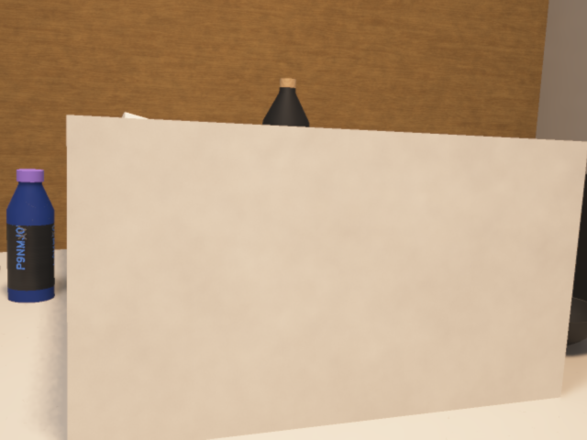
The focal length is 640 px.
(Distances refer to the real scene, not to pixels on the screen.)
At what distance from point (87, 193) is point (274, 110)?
0.796 meters

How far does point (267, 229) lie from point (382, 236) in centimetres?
8.9

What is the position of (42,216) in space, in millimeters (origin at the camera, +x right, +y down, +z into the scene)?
(-294, -4, 758)

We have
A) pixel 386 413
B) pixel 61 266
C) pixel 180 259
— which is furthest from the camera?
pixel 61 266

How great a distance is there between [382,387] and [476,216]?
15.0 centimetres

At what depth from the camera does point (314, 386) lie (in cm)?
47.1

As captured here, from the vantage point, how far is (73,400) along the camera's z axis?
41.6 cm

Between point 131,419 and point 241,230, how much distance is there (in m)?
0.146

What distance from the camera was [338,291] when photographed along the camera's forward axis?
466 mm

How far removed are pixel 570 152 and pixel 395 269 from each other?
178 millimetres

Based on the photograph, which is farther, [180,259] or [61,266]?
[61,266]

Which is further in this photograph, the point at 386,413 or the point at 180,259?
the point at 386,413

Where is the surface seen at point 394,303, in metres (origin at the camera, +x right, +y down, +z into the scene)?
(0.077, 0.063, 0.483)

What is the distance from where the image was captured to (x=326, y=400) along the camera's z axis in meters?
0.476

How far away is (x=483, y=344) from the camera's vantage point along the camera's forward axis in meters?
0.515

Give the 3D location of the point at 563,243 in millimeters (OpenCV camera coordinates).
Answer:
(224, 19, 526)

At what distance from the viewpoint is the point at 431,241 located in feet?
1.592

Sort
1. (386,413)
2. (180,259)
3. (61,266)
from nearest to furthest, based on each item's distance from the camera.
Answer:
1. (180,259)
2. (386,413)
3. (61,266)

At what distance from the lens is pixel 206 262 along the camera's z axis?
431mm

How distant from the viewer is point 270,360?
1.498 feet

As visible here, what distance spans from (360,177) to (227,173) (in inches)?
3.83

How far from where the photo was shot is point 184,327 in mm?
433
